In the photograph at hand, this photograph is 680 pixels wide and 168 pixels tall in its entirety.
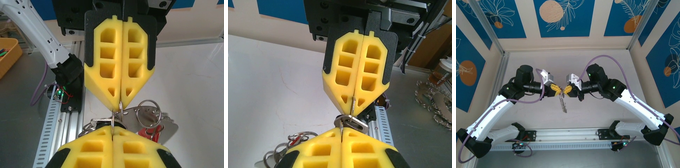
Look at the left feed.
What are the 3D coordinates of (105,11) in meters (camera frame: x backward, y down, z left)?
(-0.096, -0.051, 0.004)

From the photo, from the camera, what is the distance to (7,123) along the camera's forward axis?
17.83 inches

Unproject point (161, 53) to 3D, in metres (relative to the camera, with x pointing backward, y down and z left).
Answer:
(-0.622, -0.136, -0.229)

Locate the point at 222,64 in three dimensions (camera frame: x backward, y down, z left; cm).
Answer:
(-55.9, -7.8, -45.6)

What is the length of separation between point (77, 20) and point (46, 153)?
1.313 feet

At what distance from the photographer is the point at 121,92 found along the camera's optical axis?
9.5cm

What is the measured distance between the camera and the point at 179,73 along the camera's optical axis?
0.545 meters

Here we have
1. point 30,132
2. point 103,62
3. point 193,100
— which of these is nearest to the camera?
point 103,62

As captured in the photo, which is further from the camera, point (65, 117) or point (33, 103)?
point (33, 103)

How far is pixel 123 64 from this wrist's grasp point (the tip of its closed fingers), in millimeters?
48

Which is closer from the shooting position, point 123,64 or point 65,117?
point 123,64

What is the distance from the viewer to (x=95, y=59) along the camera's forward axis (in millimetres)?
92

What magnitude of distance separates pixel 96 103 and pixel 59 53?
0.665 ft

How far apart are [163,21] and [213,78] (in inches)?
20.14

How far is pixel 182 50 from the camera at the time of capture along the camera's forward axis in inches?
24.76

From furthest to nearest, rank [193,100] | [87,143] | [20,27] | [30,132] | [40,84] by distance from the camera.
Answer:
[40,84] → [193,100] → [30,132] → [20,27] → [87,143]

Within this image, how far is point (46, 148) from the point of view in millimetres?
397

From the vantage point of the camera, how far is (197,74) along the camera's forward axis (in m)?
0.535

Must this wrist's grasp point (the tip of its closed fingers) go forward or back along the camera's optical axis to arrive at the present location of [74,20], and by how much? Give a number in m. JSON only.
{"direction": "forward", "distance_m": 0.024}

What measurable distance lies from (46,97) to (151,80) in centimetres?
40.0

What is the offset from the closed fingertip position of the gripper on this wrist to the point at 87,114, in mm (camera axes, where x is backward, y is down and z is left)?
(-362, 68, 81)

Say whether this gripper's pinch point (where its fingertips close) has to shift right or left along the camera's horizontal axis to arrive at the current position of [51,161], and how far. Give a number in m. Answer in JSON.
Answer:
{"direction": "left", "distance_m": 0.026}

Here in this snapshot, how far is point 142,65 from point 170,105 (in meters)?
0.410

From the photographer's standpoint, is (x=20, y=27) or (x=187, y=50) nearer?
(x=20, y=27)

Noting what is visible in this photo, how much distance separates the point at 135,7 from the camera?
10.0cm

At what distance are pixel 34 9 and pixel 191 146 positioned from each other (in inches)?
21.67

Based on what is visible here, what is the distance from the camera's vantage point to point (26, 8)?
0.325 metres
